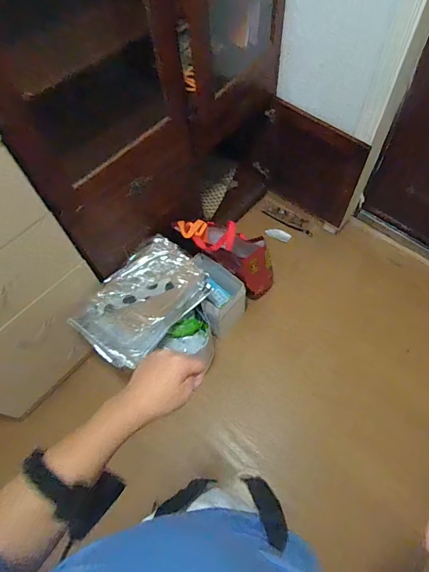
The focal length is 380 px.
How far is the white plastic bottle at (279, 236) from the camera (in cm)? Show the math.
Opposite edges: (265, 230), (291, 239)
Real size: about 13.6 cm
Size in the image = sqrt((291 - 265)^2 + (239 - 230)^2) = 28 px
Distance from the camera = focal length * real size / size in the image = 380 * 13.6 / 28 = 184.6 cm
